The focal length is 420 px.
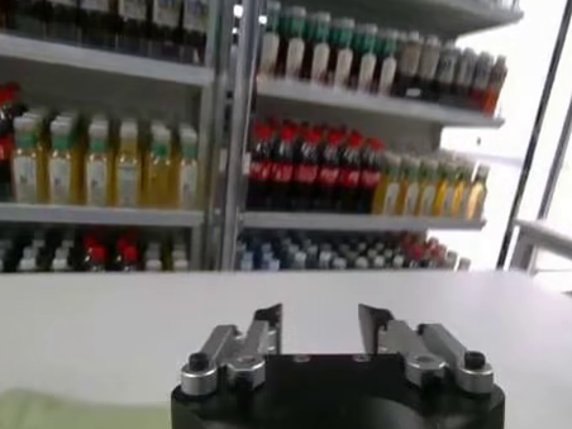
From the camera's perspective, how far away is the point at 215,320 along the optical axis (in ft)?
1.549

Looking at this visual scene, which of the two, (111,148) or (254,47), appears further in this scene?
(111,148)

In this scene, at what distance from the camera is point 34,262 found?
1.027m

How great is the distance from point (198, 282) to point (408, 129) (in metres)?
1.332

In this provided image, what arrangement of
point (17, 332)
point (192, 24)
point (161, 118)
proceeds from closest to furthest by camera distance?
1. point (17, 332)
2. point (192, 24)
3. point (161, 118)

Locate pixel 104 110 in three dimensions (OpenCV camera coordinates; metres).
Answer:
(-0.543, -0.310, 1.261)

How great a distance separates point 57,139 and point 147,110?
39.1cm

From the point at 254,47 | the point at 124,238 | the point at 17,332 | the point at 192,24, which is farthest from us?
the point at 124,238

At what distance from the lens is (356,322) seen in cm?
51.5

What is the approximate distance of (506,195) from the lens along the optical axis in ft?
7.324

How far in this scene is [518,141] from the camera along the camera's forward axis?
84.16 inches

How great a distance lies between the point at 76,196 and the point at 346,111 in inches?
37.17

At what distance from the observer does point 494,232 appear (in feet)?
7.437

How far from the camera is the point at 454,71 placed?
1298 mm

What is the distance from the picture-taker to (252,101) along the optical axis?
0.972 meters

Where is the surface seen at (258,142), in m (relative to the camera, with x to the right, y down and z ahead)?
(-0.072, -0.192, 1.118)

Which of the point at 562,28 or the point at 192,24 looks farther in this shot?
the point at 562,28

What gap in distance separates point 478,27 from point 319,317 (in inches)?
53.34

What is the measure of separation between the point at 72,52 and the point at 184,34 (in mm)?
257

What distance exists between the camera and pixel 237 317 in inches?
19.18

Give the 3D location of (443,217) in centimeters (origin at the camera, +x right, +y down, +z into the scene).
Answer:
(52.8, 0.9, 138.2)

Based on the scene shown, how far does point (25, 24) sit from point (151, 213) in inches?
19.06

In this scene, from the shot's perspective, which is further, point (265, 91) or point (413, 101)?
point (413, 101)
